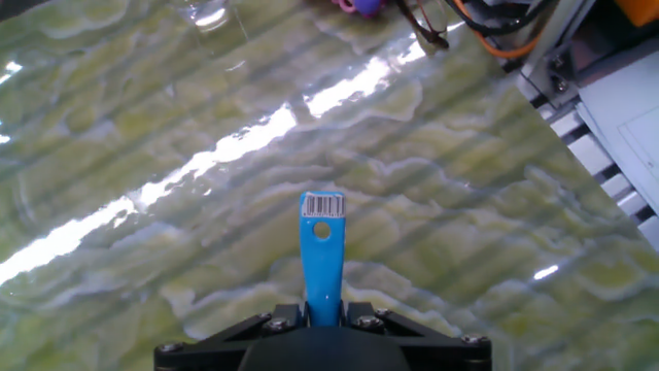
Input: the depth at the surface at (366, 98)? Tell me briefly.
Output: From the viewpoint of this photo, the surface at (366, 98) is 0.407 metres away.
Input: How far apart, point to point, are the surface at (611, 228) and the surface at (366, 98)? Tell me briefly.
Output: The distance separating the surface at (611, 228) and the surface at (366, 98) is roughly 0.219 metres.
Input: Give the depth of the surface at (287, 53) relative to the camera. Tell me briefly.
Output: The camera sees the surface at (287, 53) at a depth of 0.427 metres.
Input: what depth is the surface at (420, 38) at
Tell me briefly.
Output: The surface at (420, 38) sits 0.421 metres from the camera.
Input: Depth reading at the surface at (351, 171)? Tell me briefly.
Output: The surface at (351, 171) lies at roughly 0.388 metres from the camera.
